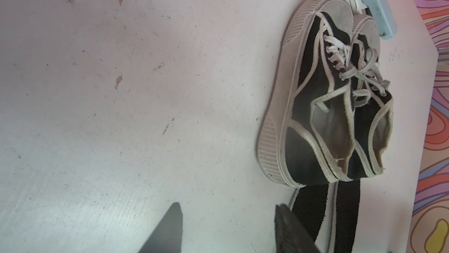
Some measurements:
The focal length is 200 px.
Prompt: Along the approach axis only, how far from the fingertips to the shoe near (306, 132)? Measure in centimetres.
Response: 11.0 cm.

Prompt: Tell me if the shoe near (306, 132) is further right than the fingers.
Response: Yes.

